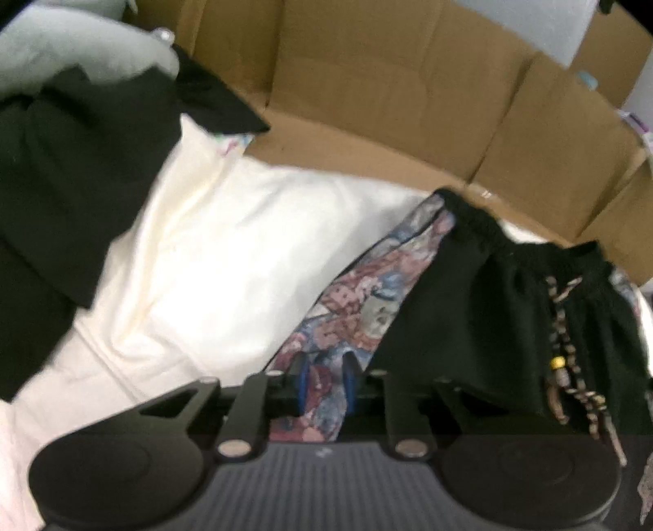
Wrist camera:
The camera is separated from the spot at pixel (308, 190) by 10 in.
The camera is separated from the spot at pixel (218, 327) by 7 in.
The camera is separated from the spot at pixel (337, 301) by 7 in.
The camera is separated from the spot at pixel (485, 248) by 10 in.
The camera is separated from the spot at pixel (207, 125) by 10 in.
The camera is separated from the spot at pixel (452, 353) by 8 in.
